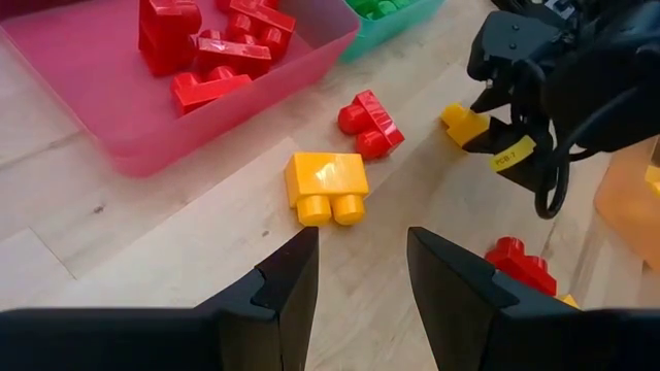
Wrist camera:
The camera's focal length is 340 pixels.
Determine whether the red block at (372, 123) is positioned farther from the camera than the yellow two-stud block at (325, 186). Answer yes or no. yes
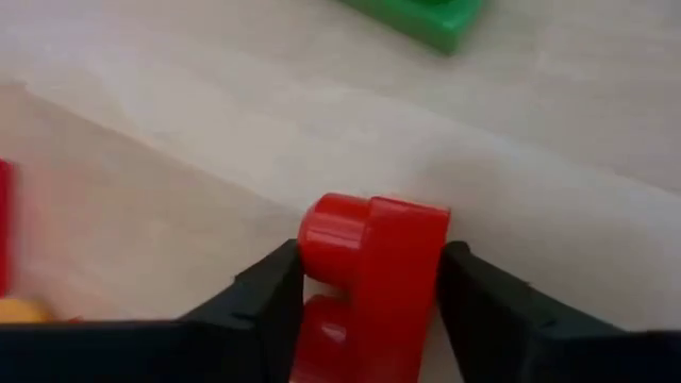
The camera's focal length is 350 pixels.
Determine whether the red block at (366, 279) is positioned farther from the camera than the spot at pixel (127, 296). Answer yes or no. no
